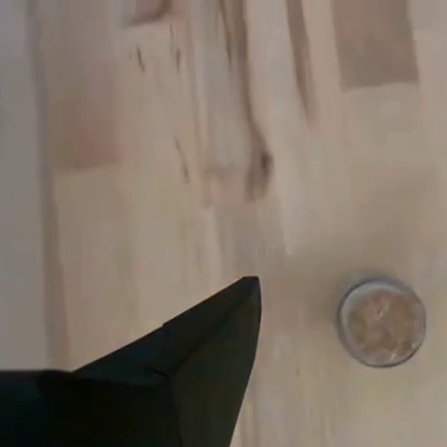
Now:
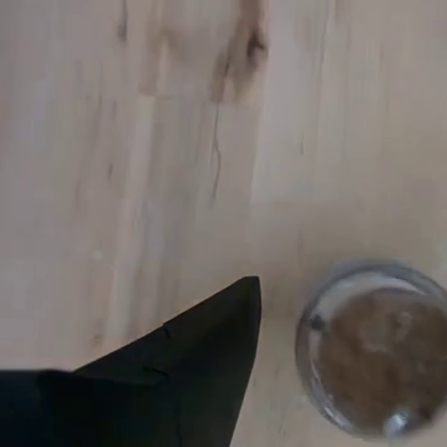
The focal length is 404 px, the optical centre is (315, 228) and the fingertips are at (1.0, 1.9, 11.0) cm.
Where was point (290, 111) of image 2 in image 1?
[297, 194]
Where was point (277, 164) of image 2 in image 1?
[297, 229]
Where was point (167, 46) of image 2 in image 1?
[213, 179]
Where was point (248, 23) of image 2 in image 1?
[258, 149]
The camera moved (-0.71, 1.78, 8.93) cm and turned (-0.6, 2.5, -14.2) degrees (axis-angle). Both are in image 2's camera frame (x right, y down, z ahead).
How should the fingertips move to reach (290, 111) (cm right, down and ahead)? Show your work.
Same point in image 1: (297, 194)
Lens distortion: small
Without the rotation = (297, 194) rotated by (0.6, -2.5, 14.2) degrees = (289, 184)
Shift in y = 184 − 111 = 73 px
Pixels from centre = 184 − 228 = -44 px
Depth = (focal length × move down − pixels from centre × move ahead) ÷ shift = (404 × 1.78 − (-44) × 8.93) ÷ 73 = (719.12 − (-392.92)) ÷ 73 = 1112.04 ÷ 73 = 15.2 cm
Right of the camera = (x − centre x) × depth ÷ focal length = (290 − 315) × 15.2 ÷ 404 = -0.9 cm
Down from the camera = (y − centre y) × depth ÷ focal length = (111 − 228) × 15.2 ÷ 404 = -4.4 cm
From the fingertips = (right, down, depth) − fingertips = (-0.9, -4.4, 15.2) − (1.0, 1.9, 11.0) = (-1.9, -6.3, 4.2) cm
Would the fingertips close on that exact spot? no
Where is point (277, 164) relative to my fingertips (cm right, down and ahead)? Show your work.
Same point in image 1: (297, 229)
Lens distortion: small
Without the rotation = (297, 229) rotated by (0.6, -2.5, 14.2) degrees = (280, 218)
Shift in y = 218 − 164 = 54 px
Pixels from centre = 218 − 228 = -10 px
Depth = (focal length × move down − pixels from centre × move ahead) ÷ shift = (404 × 1.78 − (-10) × 8.93) ÷ 54 = (719.12 − (-89.3)) ÷ 54 = 808.42 ÷ 54 = 15.0 cm
Right of the camera = (x − centre x) × depth ÷ focal length = (277 − 315) × 15.0 ÷ 404 = -1.4 cm
Down from the camera = (y − centre y) × depth ÷ focal length = (164 − 228) × 15.0 ÷ 404 = -2.4 cm
From the fingertips = (right, down, depth) − fingertips = (-1.4, -2.4, 15.0) − (1.0, 1.9, 11.0) = (-2.4, -4.3, 4.0) cm
Would the fingertips close on that exact spot? no
